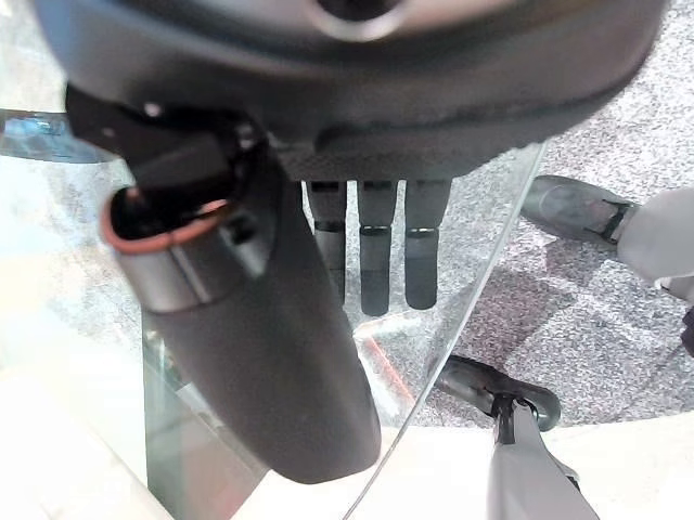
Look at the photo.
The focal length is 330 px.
Q1. camera to point (575, 459) longer than camera to point (567, 222)? Write 1 for yes and 0 for no.
A1. 1

Q2. Point (504, 408) from point (292, 457), distance? (in m) A rough figure will do. Leave out the unit.
A2. 0.50

Q3. Taking point (560, 504) as the closer one, how much farther is point (630, 421)? (in m) A rough figure will do. Leave out the unit.
A3. 0.23

Q4. Point (504, 408) is how far from the camera? (in m) A rough figure will do. Leave out the unit.
A4. 0.49

